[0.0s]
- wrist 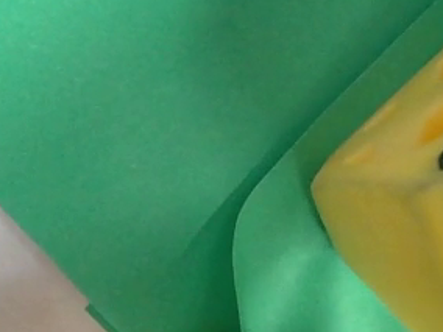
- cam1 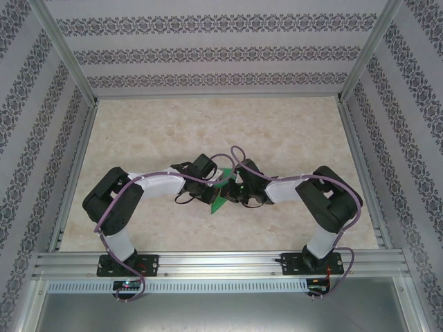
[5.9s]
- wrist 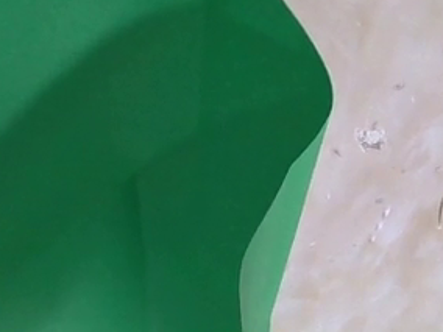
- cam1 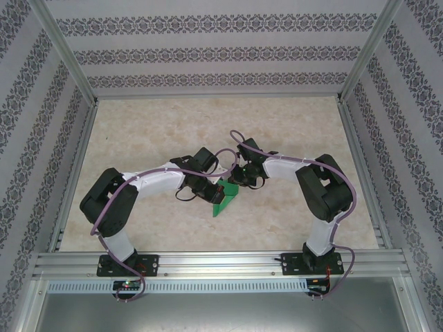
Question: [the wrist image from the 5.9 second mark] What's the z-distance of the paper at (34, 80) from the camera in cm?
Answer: Depth: 11.3 cm.

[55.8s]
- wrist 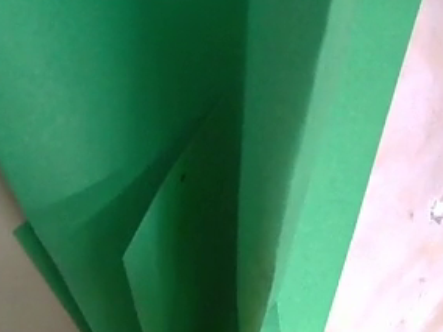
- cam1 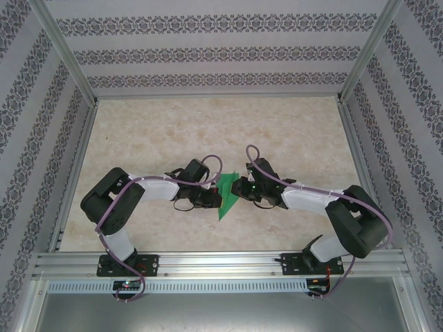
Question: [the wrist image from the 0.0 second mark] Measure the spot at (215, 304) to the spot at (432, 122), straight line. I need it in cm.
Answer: Somewhere around 4.2 cm.

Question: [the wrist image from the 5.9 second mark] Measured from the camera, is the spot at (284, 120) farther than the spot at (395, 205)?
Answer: No.

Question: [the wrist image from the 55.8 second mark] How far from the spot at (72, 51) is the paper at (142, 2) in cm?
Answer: Around 1.1 cm.

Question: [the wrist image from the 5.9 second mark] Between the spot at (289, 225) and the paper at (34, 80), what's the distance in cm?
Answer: Somewhere around 6.7 cm.

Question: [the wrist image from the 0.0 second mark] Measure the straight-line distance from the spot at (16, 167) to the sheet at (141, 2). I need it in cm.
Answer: roughly 2.7 cm

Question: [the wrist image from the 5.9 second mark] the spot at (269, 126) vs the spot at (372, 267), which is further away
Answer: My answer is the spot at (372, 267).

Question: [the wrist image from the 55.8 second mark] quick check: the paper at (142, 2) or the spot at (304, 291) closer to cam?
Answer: The paper at (142, 2) is the nearer one.

